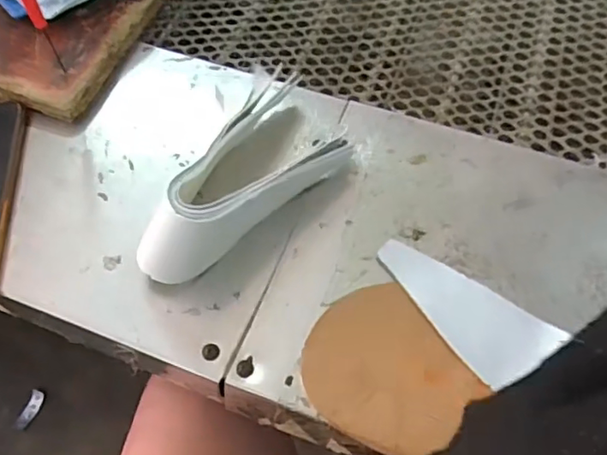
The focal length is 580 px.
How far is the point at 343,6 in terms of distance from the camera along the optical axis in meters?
0.55

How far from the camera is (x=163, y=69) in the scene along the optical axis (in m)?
0.46

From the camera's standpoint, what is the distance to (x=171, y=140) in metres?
0.42

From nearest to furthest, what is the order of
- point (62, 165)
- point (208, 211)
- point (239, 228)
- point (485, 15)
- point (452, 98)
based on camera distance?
point (208, 211), point (239, 228), point (62, 165), point (452, 98), point (485, 15)

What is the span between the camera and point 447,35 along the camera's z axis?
1.727 feet

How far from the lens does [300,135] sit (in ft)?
1.41

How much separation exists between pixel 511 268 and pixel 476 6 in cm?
28.9

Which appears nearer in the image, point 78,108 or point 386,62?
point 78,108

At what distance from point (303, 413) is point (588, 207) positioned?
233 millimetres

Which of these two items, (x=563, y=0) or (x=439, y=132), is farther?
(x=563, y=0)

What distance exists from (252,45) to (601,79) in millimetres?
294

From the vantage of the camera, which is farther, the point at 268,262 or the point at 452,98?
the point at 452,98

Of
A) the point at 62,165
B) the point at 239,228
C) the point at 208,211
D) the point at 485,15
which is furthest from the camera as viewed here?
the point at 485,15

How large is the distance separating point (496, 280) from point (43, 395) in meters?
0.91

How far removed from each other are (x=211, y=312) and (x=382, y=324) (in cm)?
10.4

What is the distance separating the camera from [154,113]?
43.7 centimetres

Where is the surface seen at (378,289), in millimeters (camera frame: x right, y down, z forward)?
(47, 39, 367)

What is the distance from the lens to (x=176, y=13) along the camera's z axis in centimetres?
52.4

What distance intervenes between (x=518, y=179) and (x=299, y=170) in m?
0.16

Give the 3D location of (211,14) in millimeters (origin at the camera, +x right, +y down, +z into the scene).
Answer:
(-84, -193, 526)

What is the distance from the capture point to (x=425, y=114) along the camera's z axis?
1.558ft

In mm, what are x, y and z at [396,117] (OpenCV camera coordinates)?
(70, -83, 443)

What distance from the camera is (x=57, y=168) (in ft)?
1.34
